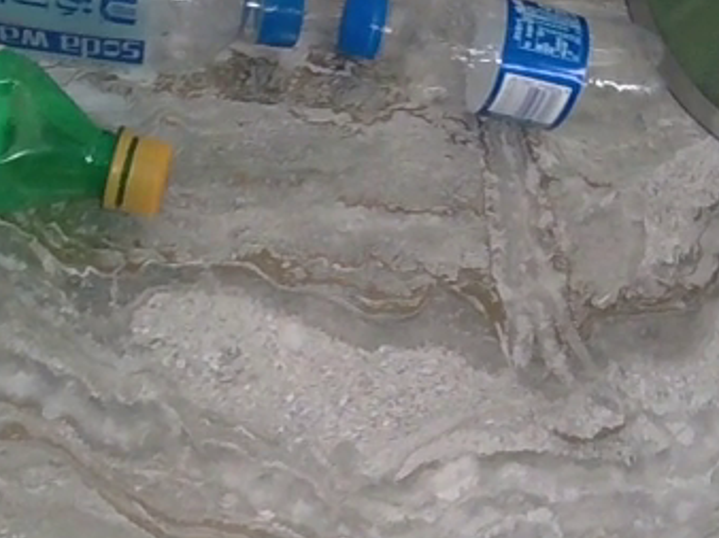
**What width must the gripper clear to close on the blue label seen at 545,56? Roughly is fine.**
roughly 4 cm

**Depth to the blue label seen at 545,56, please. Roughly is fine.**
roughly 38 cm

